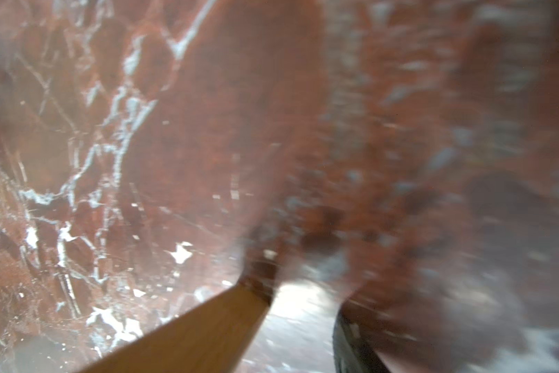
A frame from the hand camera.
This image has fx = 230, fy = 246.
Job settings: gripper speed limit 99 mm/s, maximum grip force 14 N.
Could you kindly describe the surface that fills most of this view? It is a glossy, reddish-brown surface with a marbled pattern and pale, vein-like lines.
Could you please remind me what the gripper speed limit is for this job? The gripper speed limit for this job is 99 mm/s.
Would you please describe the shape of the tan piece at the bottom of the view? It looks like a bar with fairly straight sides.
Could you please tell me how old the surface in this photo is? I'm afraid the photo can't show how old the surface is.
Is the spot at (x=174, y=345) positioned to the left or right of the gripper in this frame? Tell me briefly. Left for the spot at (x=174, y=345).
